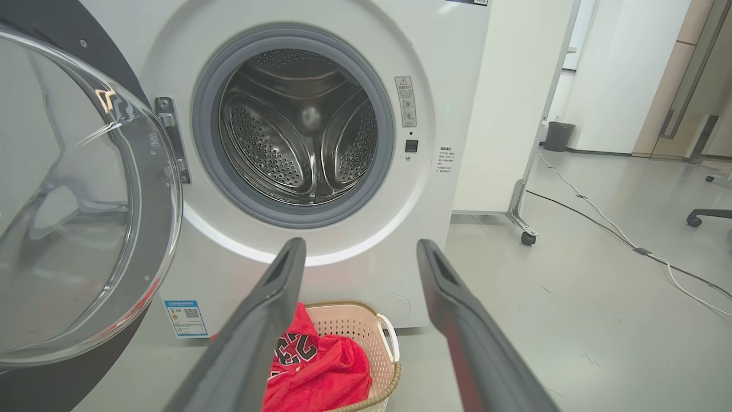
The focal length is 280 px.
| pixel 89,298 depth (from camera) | 0.268 m. |
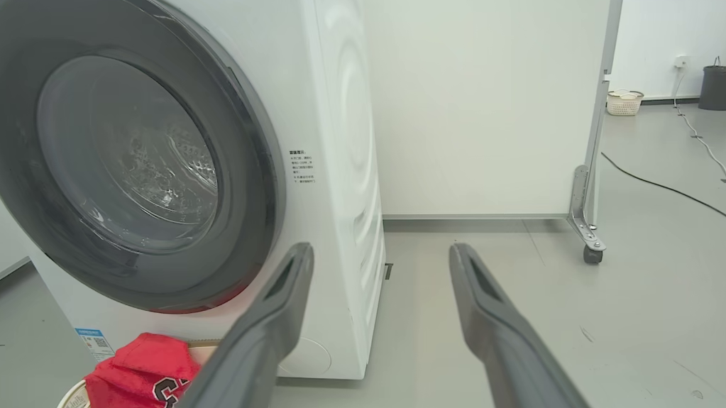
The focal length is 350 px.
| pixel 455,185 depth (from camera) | 1.104 m. |
